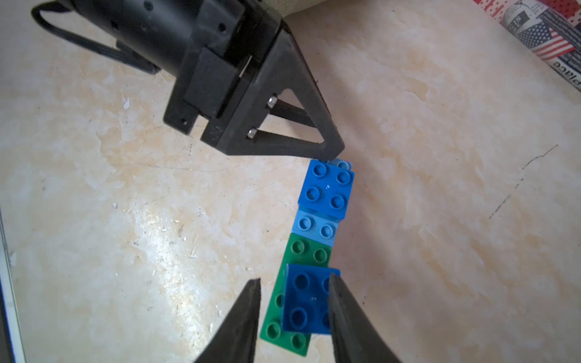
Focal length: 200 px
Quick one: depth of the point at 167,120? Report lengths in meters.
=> Somewhere near 0.106 m.
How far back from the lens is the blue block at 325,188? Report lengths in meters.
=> It's about 0.138 m away.
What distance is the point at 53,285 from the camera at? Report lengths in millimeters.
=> Somewhere near 203 mm.
